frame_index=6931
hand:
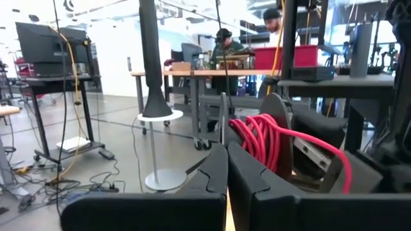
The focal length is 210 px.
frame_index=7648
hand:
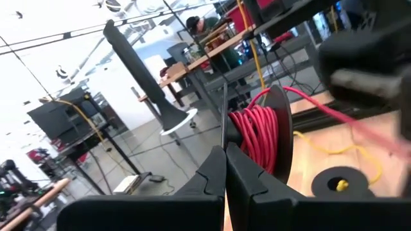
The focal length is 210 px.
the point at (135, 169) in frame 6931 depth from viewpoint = 2.17 m
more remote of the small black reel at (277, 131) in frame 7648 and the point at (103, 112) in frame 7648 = The point at (103, 112) in frame 7648
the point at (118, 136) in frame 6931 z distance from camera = 3.16 m
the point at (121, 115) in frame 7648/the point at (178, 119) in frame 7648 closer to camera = The point at (178, 119) in frame 7648
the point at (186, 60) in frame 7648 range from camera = 2.72 m
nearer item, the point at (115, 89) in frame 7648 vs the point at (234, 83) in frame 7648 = The point at (234, 83) in frame 7648
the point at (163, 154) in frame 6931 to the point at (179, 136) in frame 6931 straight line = 0.70 m
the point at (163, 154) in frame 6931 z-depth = 2.51 m
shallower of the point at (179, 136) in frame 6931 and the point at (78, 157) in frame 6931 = The point at (78, 157) in frame 6931
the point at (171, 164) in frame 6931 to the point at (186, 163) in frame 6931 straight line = 0.16 m
